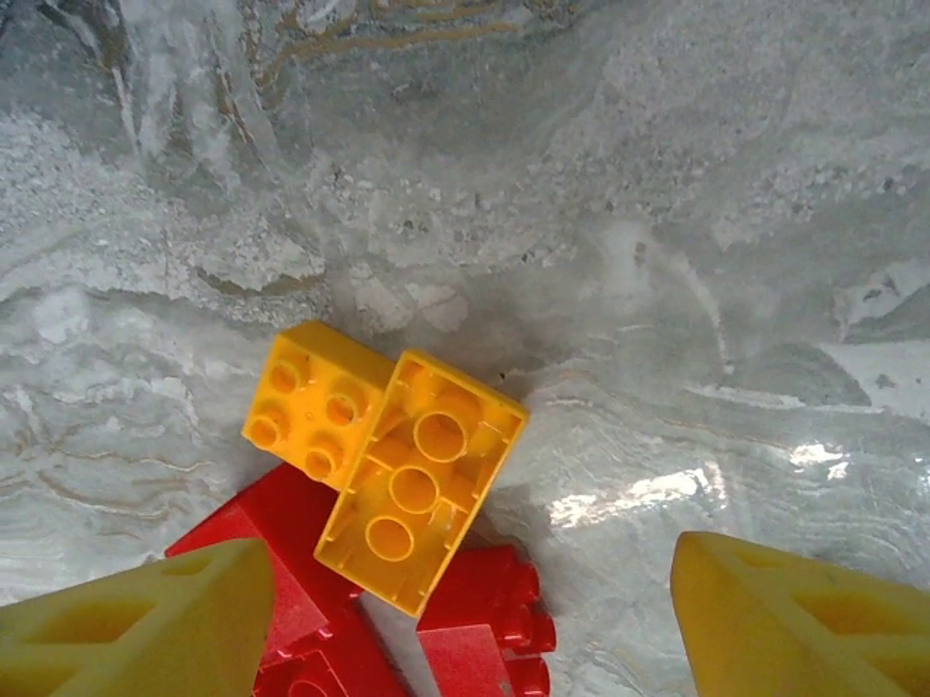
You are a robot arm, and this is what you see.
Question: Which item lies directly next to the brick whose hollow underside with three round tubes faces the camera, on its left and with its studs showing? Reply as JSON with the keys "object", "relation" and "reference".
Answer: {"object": "yellow brick with studs showing", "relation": "next to", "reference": "upturned yellow brick"}

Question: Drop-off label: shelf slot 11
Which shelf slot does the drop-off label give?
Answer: Slot 11

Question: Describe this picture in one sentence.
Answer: Yellow and red toy building bricks lie in a pile on a grey marbled surface, with the two yellow jaws of a gripper at the lower edges.

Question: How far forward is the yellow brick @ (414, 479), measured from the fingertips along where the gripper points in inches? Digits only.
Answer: 1.7

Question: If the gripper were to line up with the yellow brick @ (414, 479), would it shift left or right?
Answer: left

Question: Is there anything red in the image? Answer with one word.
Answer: Yes

